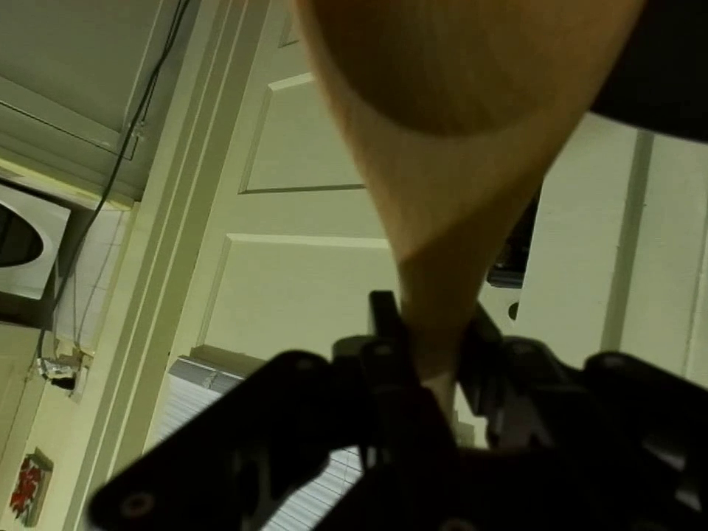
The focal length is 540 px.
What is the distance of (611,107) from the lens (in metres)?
0.175

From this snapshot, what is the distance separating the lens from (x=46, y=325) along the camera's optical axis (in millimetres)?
1347

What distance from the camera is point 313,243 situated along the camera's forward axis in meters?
1.027

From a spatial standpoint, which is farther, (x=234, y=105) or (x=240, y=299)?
(x=234, y=105)

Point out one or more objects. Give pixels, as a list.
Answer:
- spoon (443, 191)

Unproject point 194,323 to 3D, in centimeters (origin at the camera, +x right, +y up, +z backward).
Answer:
(-36.2, -13.1, -120.4)

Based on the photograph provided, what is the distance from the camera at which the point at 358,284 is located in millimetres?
929

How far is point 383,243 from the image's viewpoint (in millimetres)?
909

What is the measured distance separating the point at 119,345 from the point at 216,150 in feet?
1.651

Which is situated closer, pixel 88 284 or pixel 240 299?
pixel 240 299

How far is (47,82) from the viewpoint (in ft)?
3.663

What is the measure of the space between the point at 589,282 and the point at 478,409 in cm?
45.2

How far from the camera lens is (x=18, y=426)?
52.17 inches

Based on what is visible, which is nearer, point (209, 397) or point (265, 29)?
point (209, 397)

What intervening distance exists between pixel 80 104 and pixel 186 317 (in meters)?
0.529

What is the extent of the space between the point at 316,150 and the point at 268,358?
424 mm

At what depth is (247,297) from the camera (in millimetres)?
1119

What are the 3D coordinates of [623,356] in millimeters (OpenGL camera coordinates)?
(60, -20, -125)
